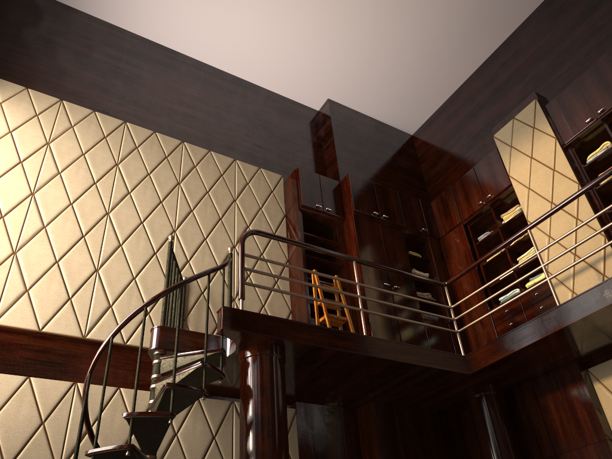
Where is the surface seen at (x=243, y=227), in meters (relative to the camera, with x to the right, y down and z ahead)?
(-0.63, -0.02, 5.37)

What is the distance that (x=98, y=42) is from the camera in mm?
5803

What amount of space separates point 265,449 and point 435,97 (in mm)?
5559

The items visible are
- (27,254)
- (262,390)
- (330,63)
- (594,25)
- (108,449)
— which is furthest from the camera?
(330,63)

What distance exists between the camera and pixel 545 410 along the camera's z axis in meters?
4.39

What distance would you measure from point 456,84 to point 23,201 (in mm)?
5457

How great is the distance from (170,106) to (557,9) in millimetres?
4503

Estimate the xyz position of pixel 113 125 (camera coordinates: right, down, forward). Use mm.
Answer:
(-1891, -1020, 5216)

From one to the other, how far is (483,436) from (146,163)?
12.8 ft

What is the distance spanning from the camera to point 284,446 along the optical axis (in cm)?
326

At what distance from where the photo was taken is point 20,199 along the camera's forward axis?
14.0 ft

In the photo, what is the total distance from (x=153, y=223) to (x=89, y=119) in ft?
4.12

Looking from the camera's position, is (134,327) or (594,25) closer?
(134,327)

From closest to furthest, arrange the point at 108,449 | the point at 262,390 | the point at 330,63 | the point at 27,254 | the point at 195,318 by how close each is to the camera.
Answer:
the point at 108,449 → the point at 262,390 → the point at 27,254 → the point at 195,318 → the point at 330,63

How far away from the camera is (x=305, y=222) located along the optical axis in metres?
5.74

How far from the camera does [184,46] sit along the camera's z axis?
640 cm

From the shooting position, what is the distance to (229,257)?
167 inches

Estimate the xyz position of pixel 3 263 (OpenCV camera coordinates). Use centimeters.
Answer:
(-224, 25, 393)

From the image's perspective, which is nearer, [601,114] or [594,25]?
[601,114]

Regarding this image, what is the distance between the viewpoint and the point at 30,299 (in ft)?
12.8

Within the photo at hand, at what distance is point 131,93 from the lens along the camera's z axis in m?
5.63

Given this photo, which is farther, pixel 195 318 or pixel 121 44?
pixel 121 44

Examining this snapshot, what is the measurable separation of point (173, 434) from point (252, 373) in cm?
92
